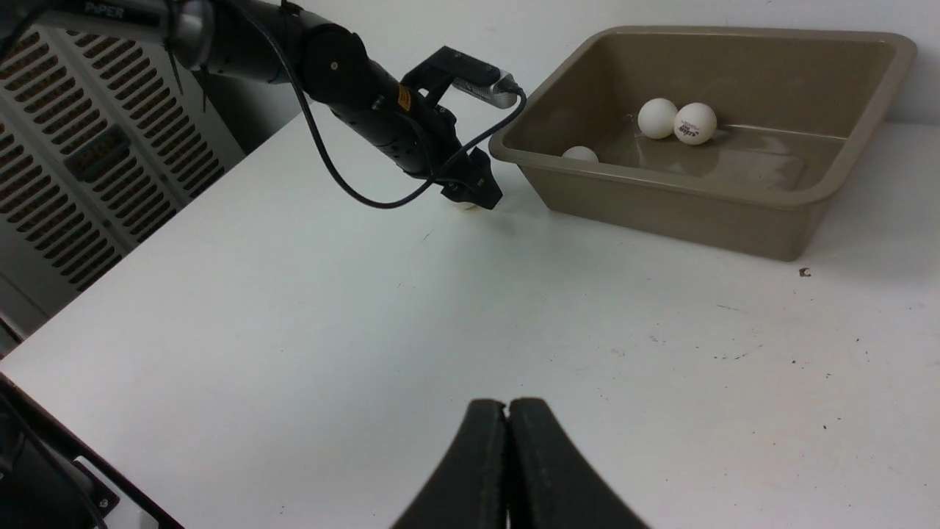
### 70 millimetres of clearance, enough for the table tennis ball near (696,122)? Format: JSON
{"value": true}

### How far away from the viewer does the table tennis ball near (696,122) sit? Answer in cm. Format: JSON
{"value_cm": 64.8}

